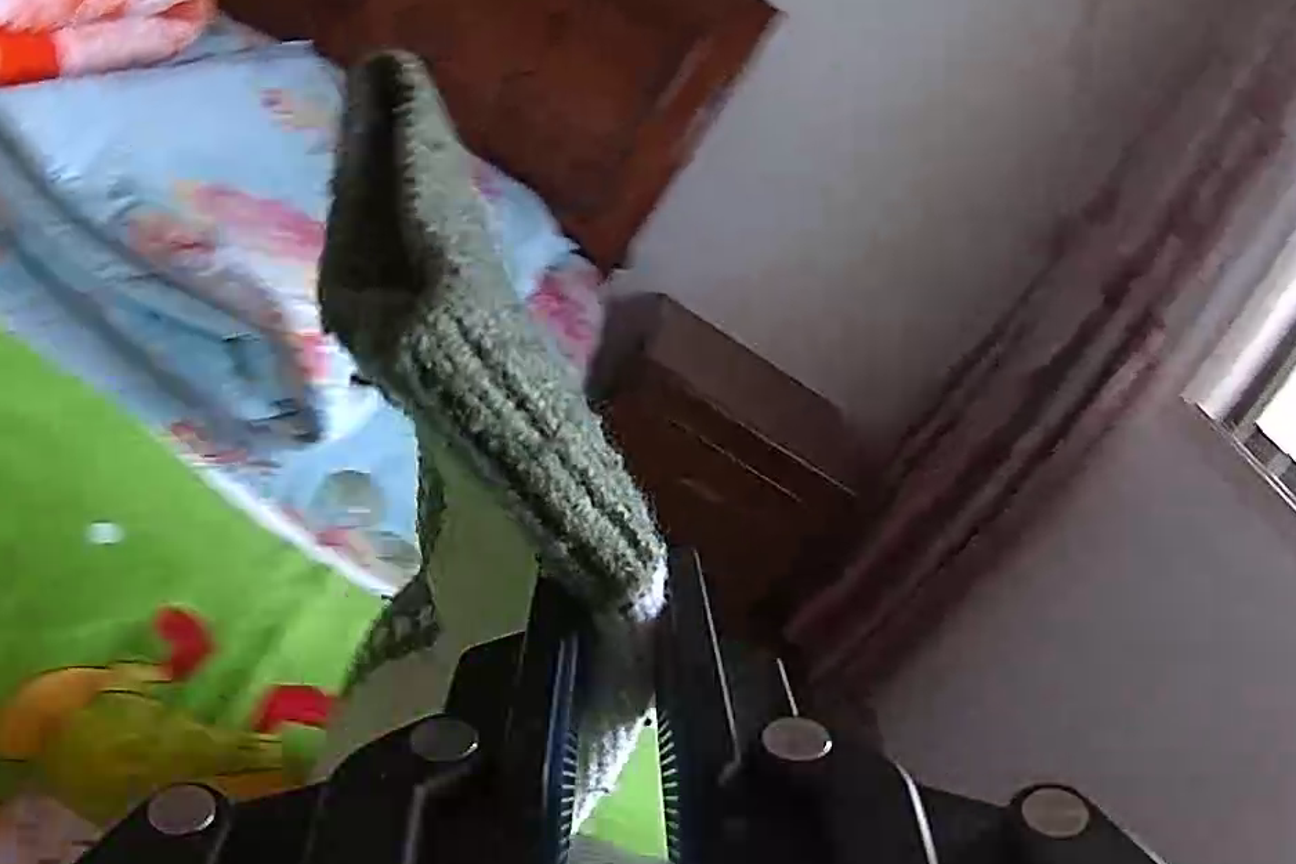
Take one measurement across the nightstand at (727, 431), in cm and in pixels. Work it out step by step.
Actual span ≈ 64.0 cm
Edges: (645, 295), (814, 576)
Apparent span = √((814 - 645)² + (576 - 295)²) = 328 px
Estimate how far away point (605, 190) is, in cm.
157.1
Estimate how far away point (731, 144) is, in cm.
163.3
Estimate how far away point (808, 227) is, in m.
1.669
